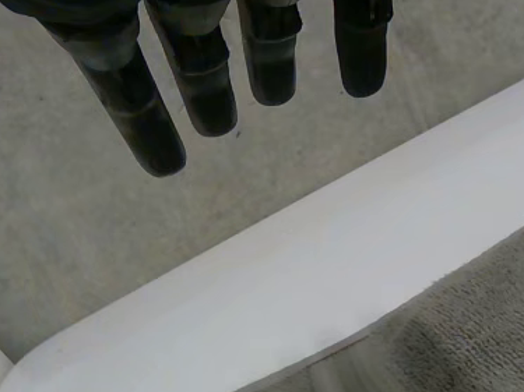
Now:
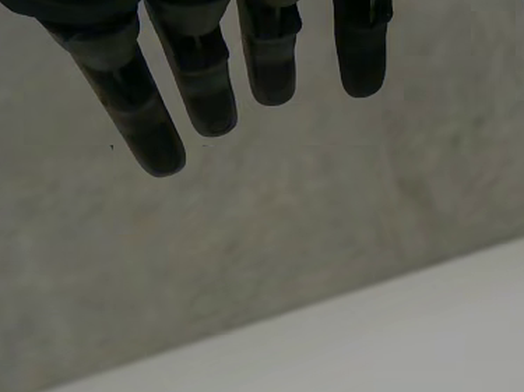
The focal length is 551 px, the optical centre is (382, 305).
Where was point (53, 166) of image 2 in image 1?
[33, 75]
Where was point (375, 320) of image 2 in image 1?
[406, 175]
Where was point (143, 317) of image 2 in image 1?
[165, 224]
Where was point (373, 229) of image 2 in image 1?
[381, 89]
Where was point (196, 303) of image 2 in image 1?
[215, 200]
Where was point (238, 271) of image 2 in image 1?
[250, 158]
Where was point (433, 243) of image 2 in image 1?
[446, 94]
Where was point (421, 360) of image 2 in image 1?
[470, 191]
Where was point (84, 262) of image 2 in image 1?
[92, 176]
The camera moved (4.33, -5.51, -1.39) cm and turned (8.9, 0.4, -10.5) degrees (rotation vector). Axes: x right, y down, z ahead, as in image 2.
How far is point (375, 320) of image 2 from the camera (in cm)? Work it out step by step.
Match in image 1: (406, 175)
Lens distortion: small
With the camera's turn undone = (406, 175) rotated by (-8.9, -0.4, 10.5) degrees = (417, 268)
Parallax in y = 268 - 320 = -52 px
Pixels from centre = 268 - 305 = -37 px
Depth = (focal length * move down - pixels from centre * move ahead) / parallax = (551 * (-5.51) - (-37) * (-1.39)) / (-52) = (-3036.01 - 51.43) / (-52) = -3087.44 / (-52) = 59.4 cm
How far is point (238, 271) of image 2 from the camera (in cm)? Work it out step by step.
Match in image 1: (250, 158)
Lens distortion: small
With the camera's turn undone = (250, 158) rotated by (-8.9, -0.4, 10.5) degrees = (271, 225)
Parallax in y = 225 - 271 = -46 px
Pixels from centre = 225 - 305 = -80 px
Depth = (focal length * move down - pixels from centre * move ahead) / parallax = (551 * (-5.51) - (-80) * (-1.39)) / (-46) = (-3036.01 - 111.2) / (-46) = -3147.21 / (-46) = 68.4 cm
